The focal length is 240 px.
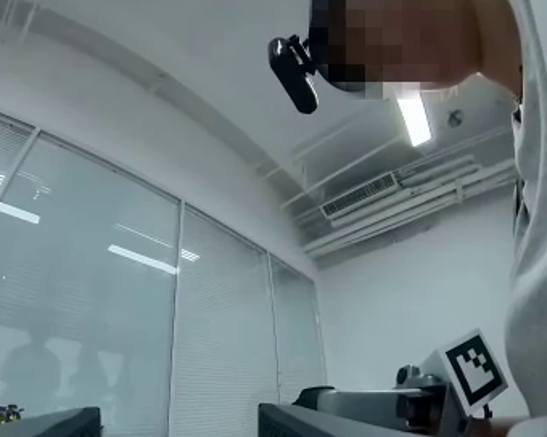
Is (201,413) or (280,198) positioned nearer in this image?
(201,413)

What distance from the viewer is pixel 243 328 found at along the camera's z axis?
5.492 ft

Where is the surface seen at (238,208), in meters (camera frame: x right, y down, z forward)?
(-0.326, -0.106, 2.400)

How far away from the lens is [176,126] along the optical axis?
2.19m

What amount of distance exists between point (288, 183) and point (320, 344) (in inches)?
80.93

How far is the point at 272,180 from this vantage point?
3290 mm

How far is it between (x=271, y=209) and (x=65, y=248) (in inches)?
93.28

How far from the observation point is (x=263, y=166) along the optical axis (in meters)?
3.17

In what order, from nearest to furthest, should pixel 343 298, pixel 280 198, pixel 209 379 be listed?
pixel 209 379
pixel 343 298
pixel 280 198

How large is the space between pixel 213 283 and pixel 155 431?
1.03m

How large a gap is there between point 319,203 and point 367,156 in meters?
0.95

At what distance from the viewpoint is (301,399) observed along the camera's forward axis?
1698 mm

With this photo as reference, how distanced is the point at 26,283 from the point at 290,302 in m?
2.29

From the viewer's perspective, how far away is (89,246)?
0.97 m

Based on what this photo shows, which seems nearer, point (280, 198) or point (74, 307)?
point (74, 307)

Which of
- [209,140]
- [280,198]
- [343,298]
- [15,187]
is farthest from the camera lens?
[280,198]

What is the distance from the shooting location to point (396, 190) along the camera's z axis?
2.82 m

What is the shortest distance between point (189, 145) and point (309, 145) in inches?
52.49

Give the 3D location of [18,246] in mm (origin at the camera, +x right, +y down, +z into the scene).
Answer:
(-1064, 44, 671)

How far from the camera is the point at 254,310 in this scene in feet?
6.19

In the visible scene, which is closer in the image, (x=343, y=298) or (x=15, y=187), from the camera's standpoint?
(x=15, y=187)

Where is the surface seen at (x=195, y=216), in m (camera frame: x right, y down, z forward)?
(-0.577, -0.034, 1.801)

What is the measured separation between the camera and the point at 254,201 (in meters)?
2.76
